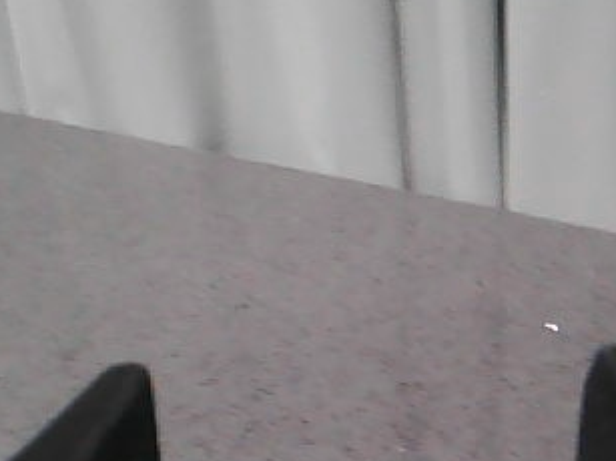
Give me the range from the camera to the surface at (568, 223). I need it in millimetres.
I'd estimate 635 millimetres.
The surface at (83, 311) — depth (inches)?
It's about 23.8 inches away.
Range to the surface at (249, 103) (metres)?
Somewhere near 0.755 metres.
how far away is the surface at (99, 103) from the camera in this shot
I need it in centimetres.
That's 80.6 centimetres.
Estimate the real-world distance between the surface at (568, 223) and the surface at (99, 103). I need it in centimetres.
roughly 39.4 centimetres
